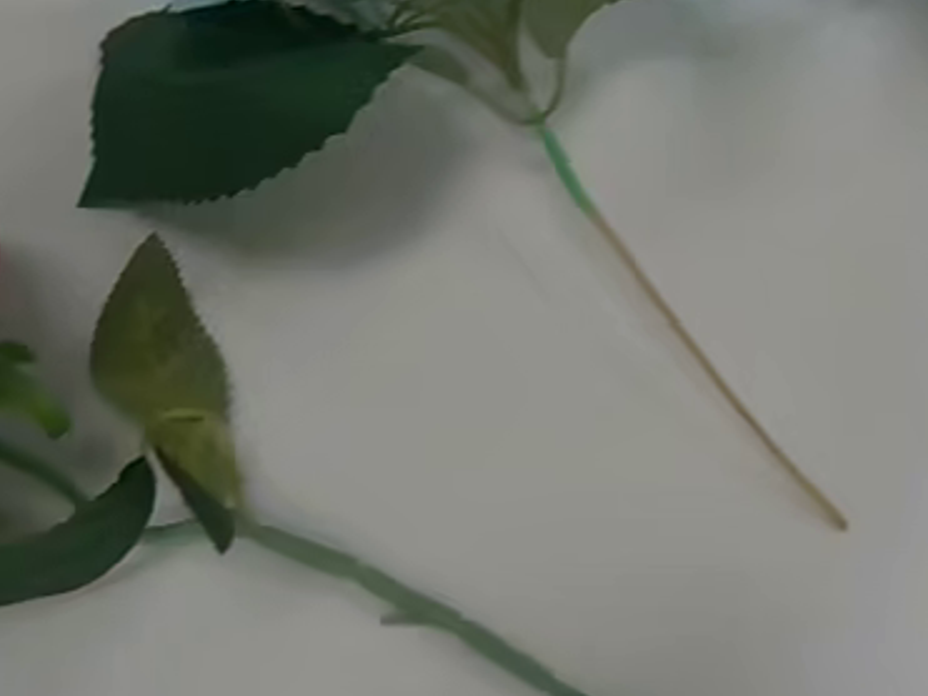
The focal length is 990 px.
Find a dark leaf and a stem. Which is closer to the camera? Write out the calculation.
Dark leaf: pixel (213, 103), depth ~ 24.5 cm
Stem: pixel (403, 604), depth ~ 27.4 cm
Compare the depths: 24.5 < 27.4
Answer: dark leaf
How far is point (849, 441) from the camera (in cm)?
34.7
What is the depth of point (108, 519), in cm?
22.2
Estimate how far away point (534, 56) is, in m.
0.317
